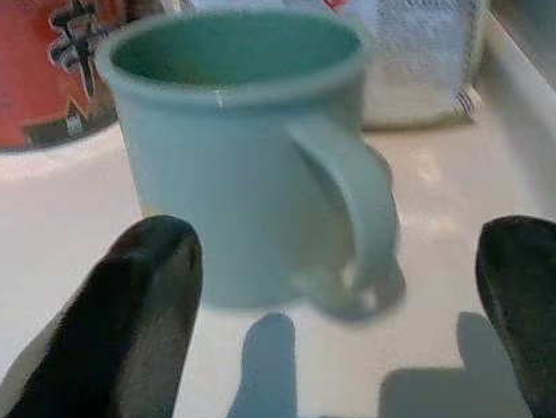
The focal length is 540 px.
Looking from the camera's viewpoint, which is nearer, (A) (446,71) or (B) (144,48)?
(B) (144,48)

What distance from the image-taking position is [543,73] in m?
0.22

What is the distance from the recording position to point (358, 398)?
151 mm

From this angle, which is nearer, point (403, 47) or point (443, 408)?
point (443, 408)

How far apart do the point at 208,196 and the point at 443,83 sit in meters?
0.15

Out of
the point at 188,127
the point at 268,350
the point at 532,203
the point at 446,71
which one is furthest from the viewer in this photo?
the point at 446,71

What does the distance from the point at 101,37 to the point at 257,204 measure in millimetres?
176

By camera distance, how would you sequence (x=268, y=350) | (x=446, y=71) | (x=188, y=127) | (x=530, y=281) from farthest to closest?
1. (x=446, y=71)
2. (x=268, y=350)
3. (x=188, y=127)
4. (x=530, y=281)

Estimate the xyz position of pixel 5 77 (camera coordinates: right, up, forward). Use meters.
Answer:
(-0.125, 0.061, 0.252)

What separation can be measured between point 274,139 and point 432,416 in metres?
0.09

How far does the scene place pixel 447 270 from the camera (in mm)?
189

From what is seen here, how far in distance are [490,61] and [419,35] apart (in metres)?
0.06

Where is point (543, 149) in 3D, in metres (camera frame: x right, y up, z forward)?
(0.104, 0.023, 0.207)

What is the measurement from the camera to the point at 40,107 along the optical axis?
268 millimetres

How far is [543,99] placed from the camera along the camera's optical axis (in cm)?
21.8

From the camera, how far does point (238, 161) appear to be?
0.465 feet

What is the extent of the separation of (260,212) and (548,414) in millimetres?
93

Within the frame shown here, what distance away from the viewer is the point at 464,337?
0.17 meters

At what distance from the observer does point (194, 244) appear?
102 mm

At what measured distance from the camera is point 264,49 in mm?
194

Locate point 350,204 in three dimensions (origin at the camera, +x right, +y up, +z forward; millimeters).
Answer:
(18, 1, 134)

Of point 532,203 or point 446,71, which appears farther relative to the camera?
point 446,71

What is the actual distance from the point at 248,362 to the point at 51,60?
7.12 inches
